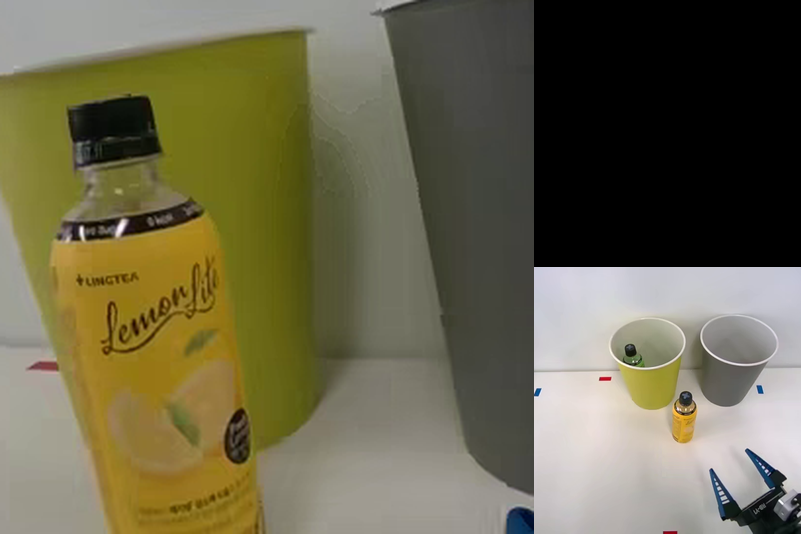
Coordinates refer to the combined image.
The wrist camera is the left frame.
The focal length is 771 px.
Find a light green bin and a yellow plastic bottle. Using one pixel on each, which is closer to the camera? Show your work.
Light green bin: pixel (178, 159), depth ~ 37.6 cm
Yellow plastic bottle: pixel (163, 388), depth ~ 26.5 cm
Compare the depths: 26.5 < 37.6
Closer to the camera: yellow plastic bottle
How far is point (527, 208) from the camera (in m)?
0.308
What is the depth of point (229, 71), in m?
0.373
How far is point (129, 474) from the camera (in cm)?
27.6
